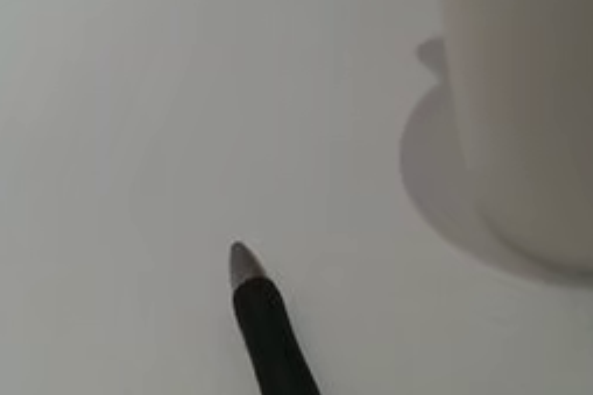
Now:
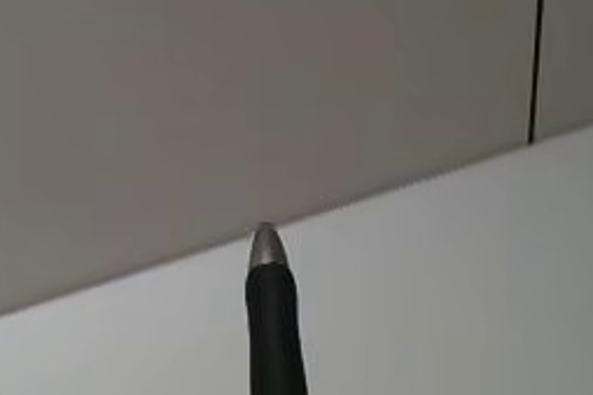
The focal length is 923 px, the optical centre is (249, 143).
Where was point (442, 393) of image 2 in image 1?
[248, 27]
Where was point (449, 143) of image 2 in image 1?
out of view
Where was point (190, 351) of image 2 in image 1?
out of view
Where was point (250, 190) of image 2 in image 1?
out of view
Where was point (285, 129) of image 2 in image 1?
out of view
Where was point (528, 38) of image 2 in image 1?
out of view
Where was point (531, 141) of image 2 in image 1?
out of view
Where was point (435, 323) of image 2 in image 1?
out of view
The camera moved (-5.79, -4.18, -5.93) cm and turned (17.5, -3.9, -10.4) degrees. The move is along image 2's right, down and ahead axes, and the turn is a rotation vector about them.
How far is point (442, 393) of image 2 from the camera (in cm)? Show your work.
Same point in image 1: (248, 27)
Lens distortion: small
Without the rotation = (248, 27) rotated by (-17.5, 3.9, 10.4) degrees = (307, 318)
Parallax in x = 307 - 442 = -135 px
Pixels from centre = 307 - 249 = 58 px
Depth = (focal length * move right - pixels from centre * move ahead) / parallax = (923 * (-5.79) - 58 * (-5.93)) / (-135) = (-5344.17 - (-343.94)) / (-135) = -5000.23 / (-135) = 37.0 cm
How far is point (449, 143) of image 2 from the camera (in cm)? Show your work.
Same point in image 1: out of view, so can't triangulate
Depth by eye ~ 54.0 cm
